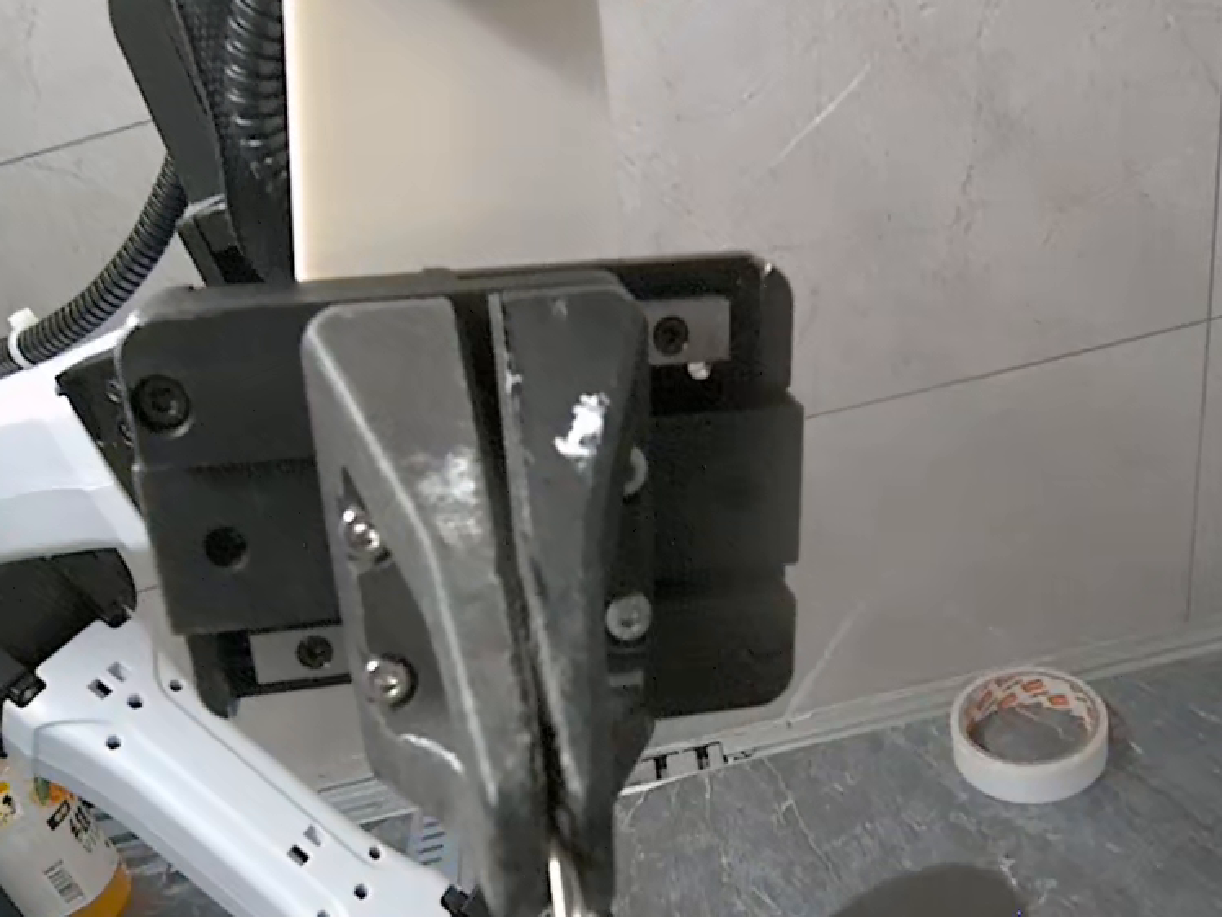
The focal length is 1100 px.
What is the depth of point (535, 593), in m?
0.115
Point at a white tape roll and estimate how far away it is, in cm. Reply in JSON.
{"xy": [1043, 702], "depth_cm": 68.9}
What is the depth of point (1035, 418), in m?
0.715
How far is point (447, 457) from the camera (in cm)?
12.7
